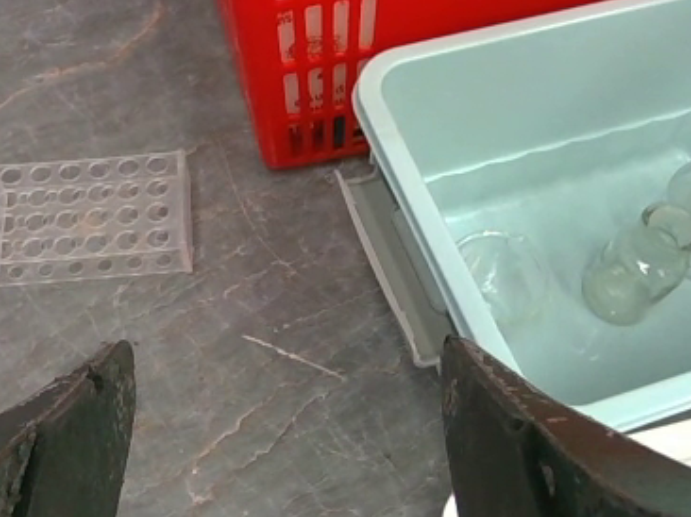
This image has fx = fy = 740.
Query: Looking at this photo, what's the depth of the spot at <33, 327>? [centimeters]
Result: Depth: 44.9 cm.
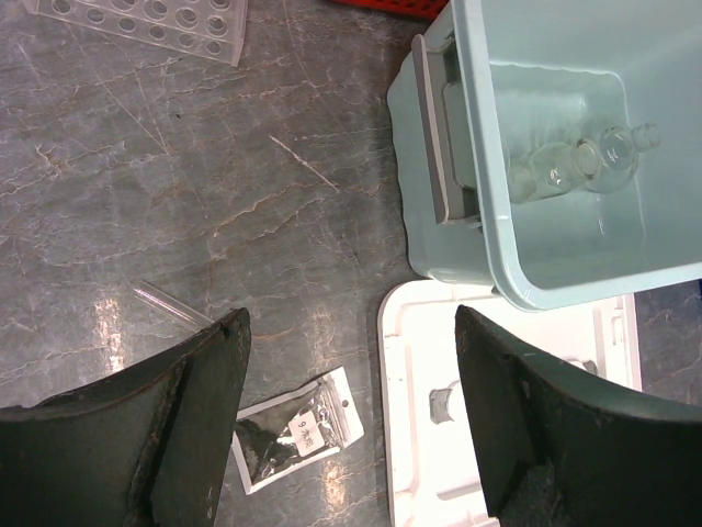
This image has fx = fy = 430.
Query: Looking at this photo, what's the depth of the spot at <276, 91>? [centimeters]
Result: Depth: 33.4 cm.
